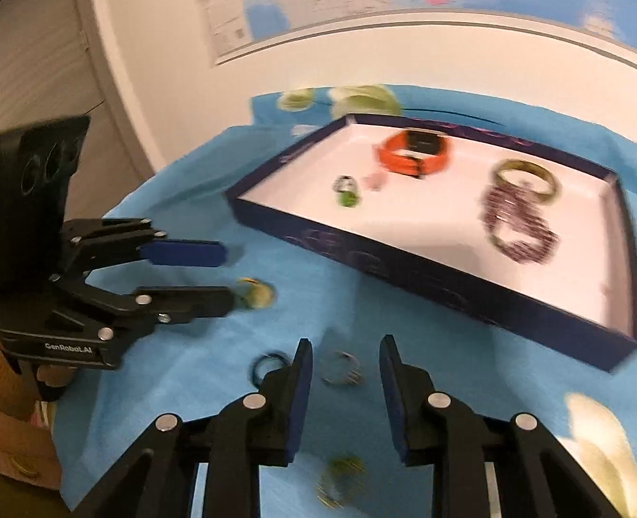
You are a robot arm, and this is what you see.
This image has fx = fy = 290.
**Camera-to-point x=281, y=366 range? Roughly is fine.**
6 inches.

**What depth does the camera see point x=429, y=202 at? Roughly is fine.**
8 inches.

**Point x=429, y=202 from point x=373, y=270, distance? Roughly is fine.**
3 inches.

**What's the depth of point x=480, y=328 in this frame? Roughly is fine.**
5 inches.

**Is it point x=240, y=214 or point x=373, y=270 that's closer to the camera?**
Point x=373, y=270.

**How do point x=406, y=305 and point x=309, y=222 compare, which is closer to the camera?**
Point x=406, y=305.

